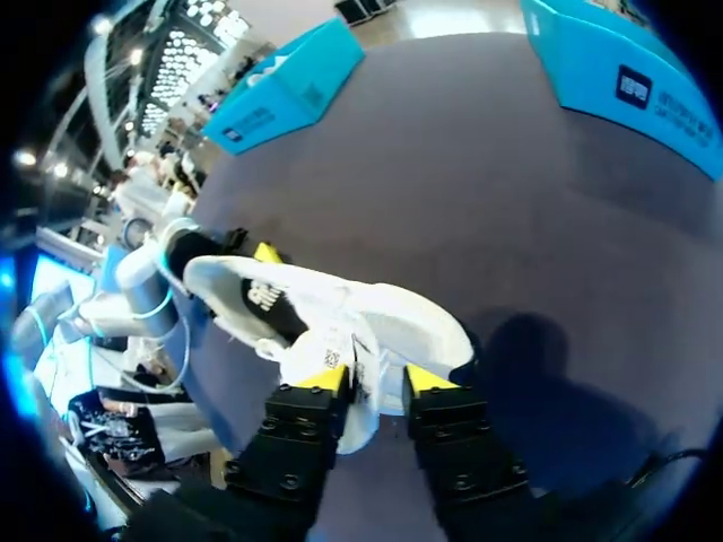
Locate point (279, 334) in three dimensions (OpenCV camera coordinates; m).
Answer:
(-0.104, 0.061, 0.233)

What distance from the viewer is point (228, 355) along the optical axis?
0.322 metres

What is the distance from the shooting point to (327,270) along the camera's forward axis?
26.5cm

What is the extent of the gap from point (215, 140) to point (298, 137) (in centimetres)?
32.2

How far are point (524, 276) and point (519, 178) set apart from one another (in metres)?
0.100

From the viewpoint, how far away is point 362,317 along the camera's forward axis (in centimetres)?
13.2

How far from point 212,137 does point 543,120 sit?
28.56 inches

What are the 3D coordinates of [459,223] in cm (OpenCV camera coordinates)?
(7.7, -5.1, 21.0)

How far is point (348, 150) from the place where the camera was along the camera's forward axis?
306mm

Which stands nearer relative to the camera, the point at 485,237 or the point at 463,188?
the point at 485,237

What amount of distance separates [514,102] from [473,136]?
0.095 metres

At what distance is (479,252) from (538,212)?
7.1 centimetres

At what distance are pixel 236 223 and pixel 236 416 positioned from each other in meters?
0.358

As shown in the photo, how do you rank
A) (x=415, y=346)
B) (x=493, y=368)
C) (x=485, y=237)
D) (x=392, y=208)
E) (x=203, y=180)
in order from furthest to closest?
1. (x=203, y=180)
2. (x=392, y=208)
3. (x=485, y=237)
4. (x=493, y=368)
5. (x=415, y=346)

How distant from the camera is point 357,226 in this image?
0.261 meters

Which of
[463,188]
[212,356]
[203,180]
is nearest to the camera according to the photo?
[463,188]

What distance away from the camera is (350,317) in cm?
13.4

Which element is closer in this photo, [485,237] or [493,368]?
[493,368]

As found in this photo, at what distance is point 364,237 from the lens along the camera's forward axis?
0.253 metres

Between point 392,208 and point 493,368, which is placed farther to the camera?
point 392,208

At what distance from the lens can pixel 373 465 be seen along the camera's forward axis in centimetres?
18.3

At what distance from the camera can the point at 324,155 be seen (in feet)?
1.075

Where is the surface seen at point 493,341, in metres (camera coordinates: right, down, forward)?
(0.094, 0.052, 0.172)
